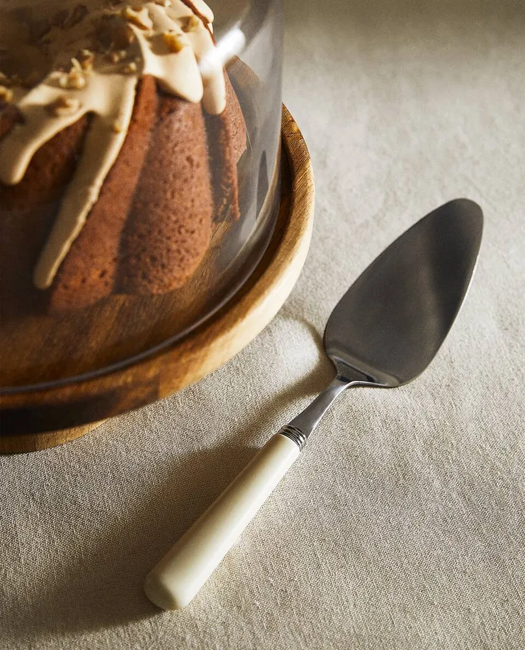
Depth-wise, the cream handle at (219, 527) or the cake server at (359, 358): which comes first?

the cream handle

Pixel (384, 167) and pixel (46, 291): which is further from the camera?

pixel (384, 167)

Can you tell how far pixel (178, 181) is from the camera? (Unit: centimeters)

40.5 centimetres

Depth of pixel (176, 190) from the viewer? (Unit: centimeters)

40.6 centimetres

If I drew a straight line from the cake server at (359, 358) to the cream handle at (219, 527), how long would it be? (Unit: centimeters)

12.5 centimetres

What's the as-the-crow-flies distance from pixel (384, 167) to pixel (178, 181)? (Unit: centimeters)

28.1 centimetres

